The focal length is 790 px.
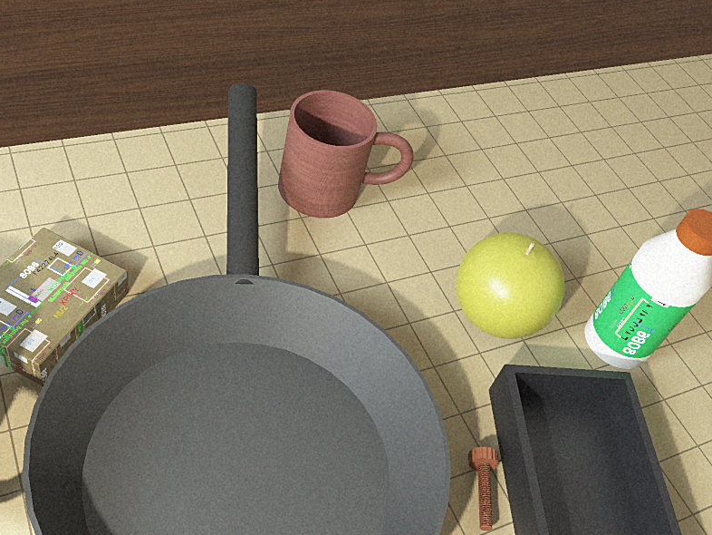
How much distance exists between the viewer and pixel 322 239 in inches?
24.40

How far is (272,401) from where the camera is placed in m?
0.516

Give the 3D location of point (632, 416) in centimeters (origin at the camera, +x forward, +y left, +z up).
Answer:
(53.3, -18.7, -10.1)

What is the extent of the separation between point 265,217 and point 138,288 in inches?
4.71

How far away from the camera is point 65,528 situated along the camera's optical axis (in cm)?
42.0

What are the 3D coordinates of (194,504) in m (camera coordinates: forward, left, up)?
(0.462, 0.095, -0.139)

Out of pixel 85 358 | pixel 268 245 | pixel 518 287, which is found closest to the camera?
pixel 85 358

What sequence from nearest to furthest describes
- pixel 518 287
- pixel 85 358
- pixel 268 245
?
1. pixel 85 358
2. pixel 518 287
3. pixel 268 245

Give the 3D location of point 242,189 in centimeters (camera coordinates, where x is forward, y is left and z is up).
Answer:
(55.8, 8.0, 5.5)

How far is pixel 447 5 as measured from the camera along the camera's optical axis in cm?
242.4

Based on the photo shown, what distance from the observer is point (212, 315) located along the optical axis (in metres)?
0.527

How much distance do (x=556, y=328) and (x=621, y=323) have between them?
5.5cm

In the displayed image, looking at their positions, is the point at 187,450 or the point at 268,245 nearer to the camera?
the point at 187,450

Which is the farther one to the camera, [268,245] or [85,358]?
[268,245]

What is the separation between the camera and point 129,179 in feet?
2.034

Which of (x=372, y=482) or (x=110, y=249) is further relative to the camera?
(x=110, y=249)

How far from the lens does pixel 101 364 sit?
48.3 centimetres

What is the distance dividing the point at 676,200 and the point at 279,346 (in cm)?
42.1

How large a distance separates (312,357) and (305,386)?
23 millimetres

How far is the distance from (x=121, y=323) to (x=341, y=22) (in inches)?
75.28

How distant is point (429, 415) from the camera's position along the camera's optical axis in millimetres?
490

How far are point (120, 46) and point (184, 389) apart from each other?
5.514 ft

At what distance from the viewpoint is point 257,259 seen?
0.539 m
